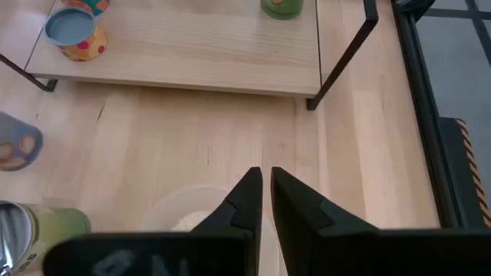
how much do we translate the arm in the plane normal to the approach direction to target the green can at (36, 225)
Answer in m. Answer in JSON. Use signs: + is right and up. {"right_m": -0.202, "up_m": -0.098}
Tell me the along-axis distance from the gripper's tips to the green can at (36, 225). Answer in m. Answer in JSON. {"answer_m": 0.085}
